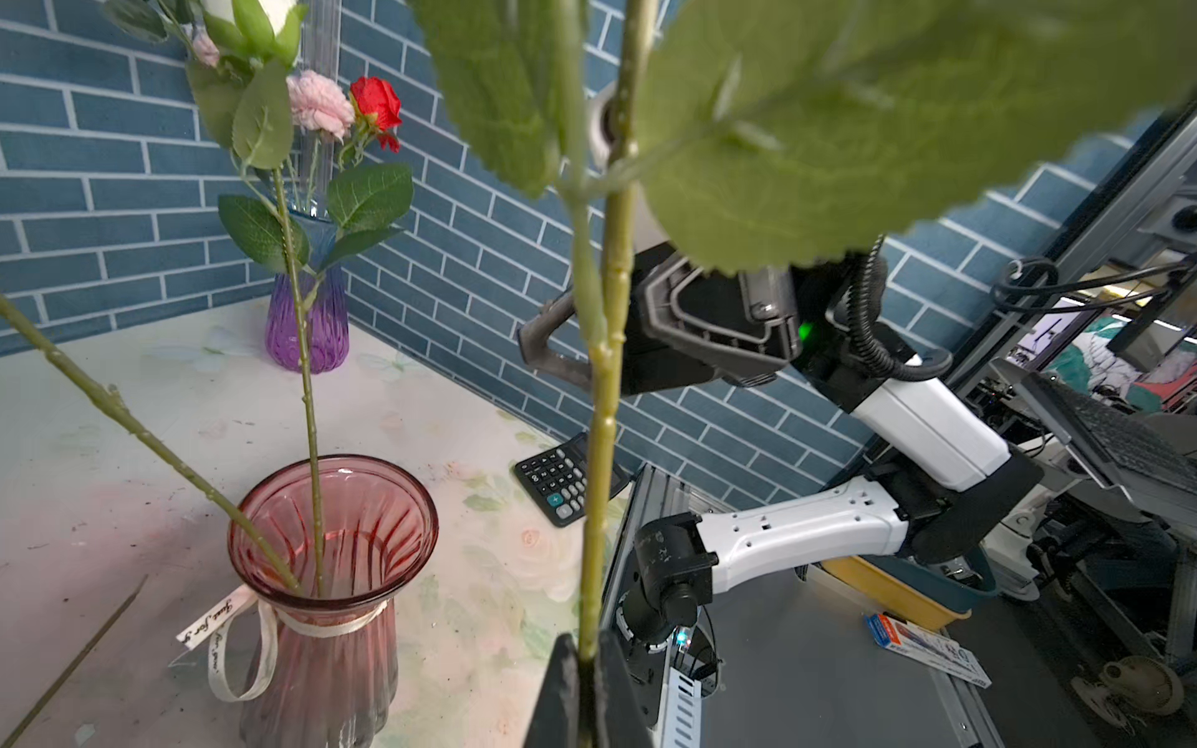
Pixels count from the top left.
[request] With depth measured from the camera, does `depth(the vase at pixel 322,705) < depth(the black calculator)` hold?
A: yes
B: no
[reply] A
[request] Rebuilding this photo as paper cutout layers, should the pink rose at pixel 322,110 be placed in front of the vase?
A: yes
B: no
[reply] B
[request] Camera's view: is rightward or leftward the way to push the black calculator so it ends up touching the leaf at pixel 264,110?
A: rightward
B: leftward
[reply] B
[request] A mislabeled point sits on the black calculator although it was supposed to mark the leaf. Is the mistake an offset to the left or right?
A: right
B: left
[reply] A
